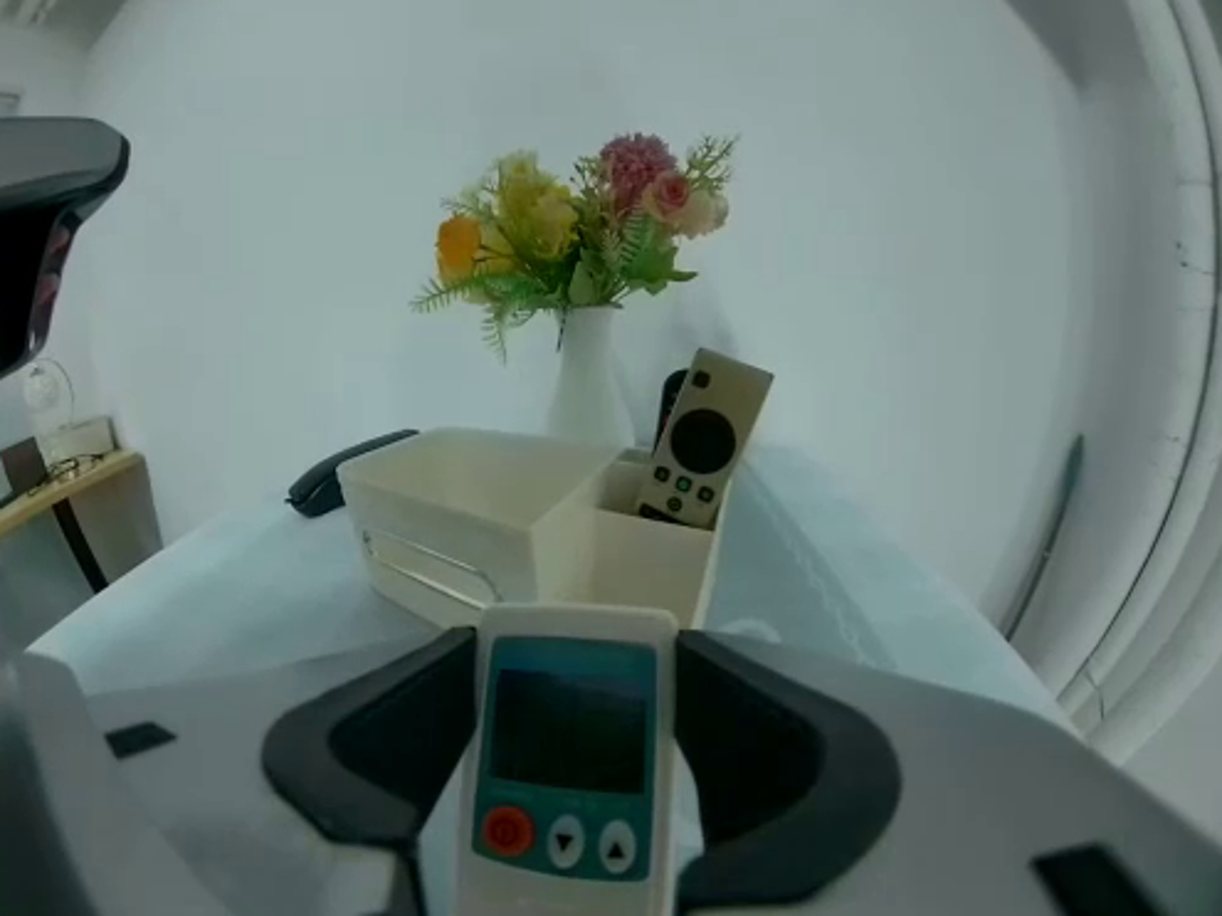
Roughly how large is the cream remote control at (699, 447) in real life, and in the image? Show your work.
True size: about 9.1 cm
Opposite edges: (670, 518), (736, 361)
Size in the image = sqrt((736 - 670)^2 + (518 - 361)^2) = 170 px
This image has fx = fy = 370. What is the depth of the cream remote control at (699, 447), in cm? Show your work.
Distance = focal length * true size / size in the image = 370 * 9.1 / 170 = 19.8 cm
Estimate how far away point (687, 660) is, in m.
0.079
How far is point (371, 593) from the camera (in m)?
0.258
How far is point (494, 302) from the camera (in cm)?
28.3
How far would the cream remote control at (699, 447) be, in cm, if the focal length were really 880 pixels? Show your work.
Distance = focal length * true size / size in the image = 880 * 9.1 / 170 = 47.1 cm
